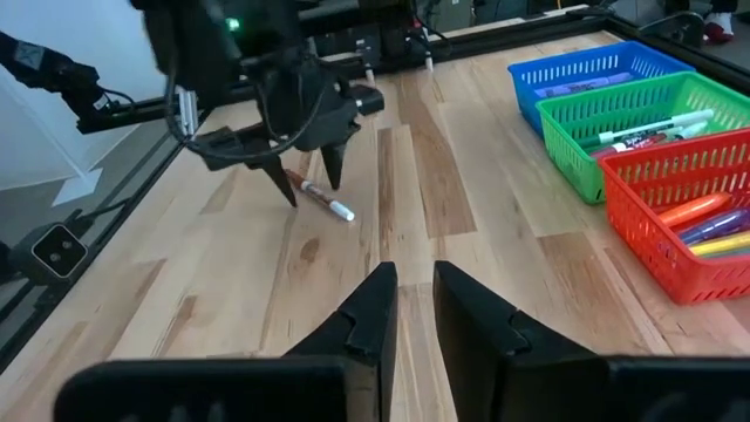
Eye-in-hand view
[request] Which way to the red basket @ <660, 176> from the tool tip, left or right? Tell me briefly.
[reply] Going by the photo, right.
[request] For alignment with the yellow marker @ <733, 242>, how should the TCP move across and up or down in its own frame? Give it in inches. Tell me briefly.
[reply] Go 9.1 inches to the right and 2.2 inches down.
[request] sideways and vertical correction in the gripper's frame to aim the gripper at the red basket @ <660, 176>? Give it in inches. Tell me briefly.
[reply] Go 8.1 inches to the right and 0.8 inches down.
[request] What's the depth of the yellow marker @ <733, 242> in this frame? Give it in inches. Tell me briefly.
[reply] It's roughly 10.3 inches from the lens.
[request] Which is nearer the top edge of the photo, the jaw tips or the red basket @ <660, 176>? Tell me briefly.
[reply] The red basket @ <660, 176> is closer to the top edge than the jaw tips.
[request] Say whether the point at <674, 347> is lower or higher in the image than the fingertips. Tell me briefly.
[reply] In the image, the point at <674, 347> appears lower than the fingertips.
